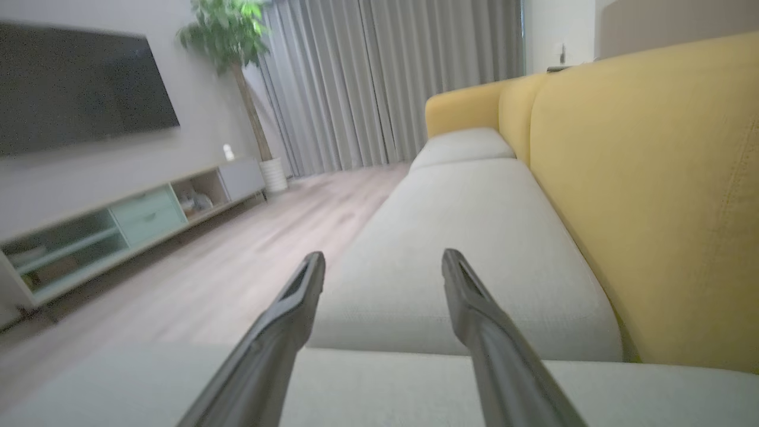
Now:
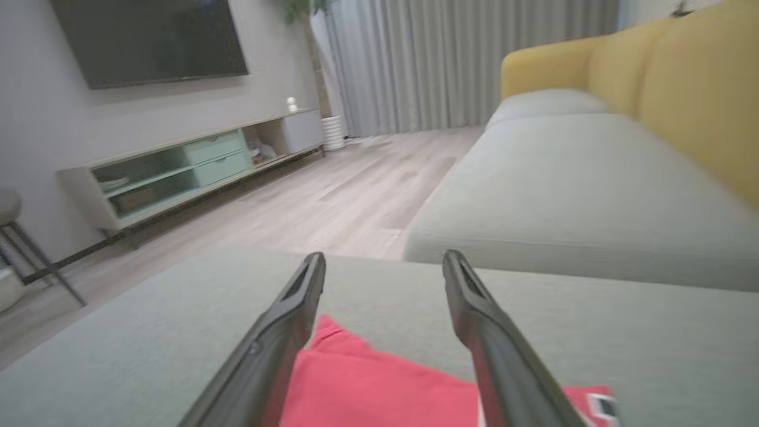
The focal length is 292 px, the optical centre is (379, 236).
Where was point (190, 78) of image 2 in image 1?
[113, 136]
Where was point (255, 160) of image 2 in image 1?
[189, 212]
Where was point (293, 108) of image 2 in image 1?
[229, 155]
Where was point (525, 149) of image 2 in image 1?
[421, 209]
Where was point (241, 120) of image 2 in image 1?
[173, 173]
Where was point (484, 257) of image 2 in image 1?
[364, 335]
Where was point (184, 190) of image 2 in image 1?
[109, 252]
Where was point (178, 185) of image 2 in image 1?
[102, 247]
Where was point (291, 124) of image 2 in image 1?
[226, 173]
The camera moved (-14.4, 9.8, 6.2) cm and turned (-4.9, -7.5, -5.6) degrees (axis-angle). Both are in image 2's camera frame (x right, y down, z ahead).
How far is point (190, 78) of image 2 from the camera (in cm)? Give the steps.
In image 1: (113, 136)
Lens distortion: too large to triangulate
Estimated depth ≈ 203.4 cm
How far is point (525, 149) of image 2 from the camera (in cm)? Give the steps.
In image 1: (421, 209)
Lens distortion: small
With the camera's turn undone = (421, 209) rotated by (4.9, 7.5, 5.6) degrees = (465, 189)
Parallax in x = 465 - 525 = -60 px
Pixels from centre = 465 - 379 = 86 px
Depth = (focal length × move right - pixels from centre × move ahead) / parallax = (292 × (-14.4) - 86 × 6.2) / (-60) = (-4204.8 - 533.2) / (-60) = -4738 / (-60) = 79.0 cm
